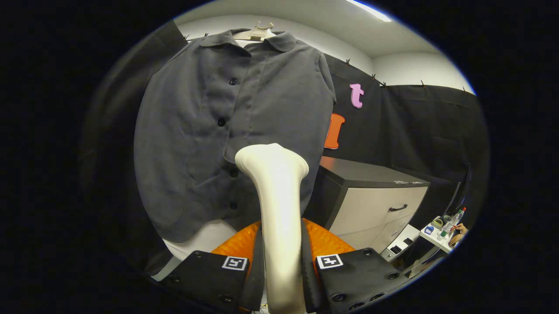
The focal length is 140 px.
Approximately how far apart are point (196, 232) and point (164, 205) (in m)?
0.11

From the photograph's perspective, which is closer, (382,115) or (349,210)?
(349,210)

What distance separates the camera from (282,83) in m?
0.27

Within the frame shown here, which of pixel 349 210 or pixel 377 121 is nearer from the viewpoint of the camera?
pixel 349 210

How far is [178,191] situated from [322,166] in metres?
0.33

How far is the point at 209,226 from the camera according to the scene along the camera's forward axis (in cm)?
25.8

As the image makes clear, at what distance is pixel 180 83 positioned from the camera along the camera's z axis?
19.6 centimetres

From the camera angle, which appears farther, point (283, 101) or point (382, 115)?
point (382, 115)

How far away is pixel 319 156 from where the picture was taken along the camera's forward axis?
29.8cm

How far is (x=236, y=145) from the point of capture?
25.7 cm

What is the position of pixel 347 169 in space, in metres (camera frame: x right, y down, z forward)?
(0.184, 0.022, 0.379)

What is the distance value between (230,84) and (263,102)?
84 mm

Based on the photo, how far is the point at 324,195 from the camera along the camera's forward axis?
297 millimetres

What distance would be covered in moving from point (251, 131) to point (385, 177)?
0.41 m

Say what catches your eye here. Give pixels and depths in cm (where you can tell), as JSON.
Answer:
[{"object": "dark shirt", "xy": [226, 131], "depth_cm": 24.9}, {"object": "cabinet", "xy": [375, 196], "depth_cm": 28.8}, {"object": "garment steamer", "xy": [277, 196], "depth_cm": 12.2}, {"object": "hanger", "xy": [258, 33]}]

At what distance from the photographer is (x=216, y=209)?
0.832ft

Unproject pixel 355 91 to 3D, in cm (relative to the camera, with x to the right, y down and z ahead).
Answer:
(68.2, -76.8, 106.1)

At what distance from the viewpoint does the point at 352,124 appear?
1127 millimetres
